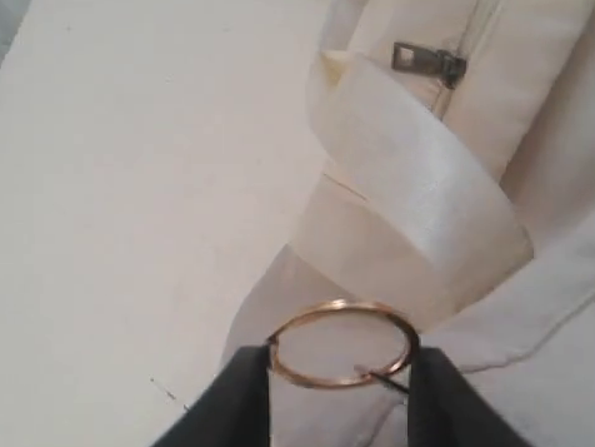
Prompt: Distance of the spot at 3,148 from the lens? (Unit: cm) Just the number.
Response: 46.5

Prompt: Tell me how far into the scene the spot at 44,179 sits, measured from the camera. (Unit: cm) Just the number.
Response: 44.3

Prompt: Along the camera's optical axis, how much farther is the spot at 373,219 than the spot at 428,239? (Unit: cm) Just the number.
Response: 4.4

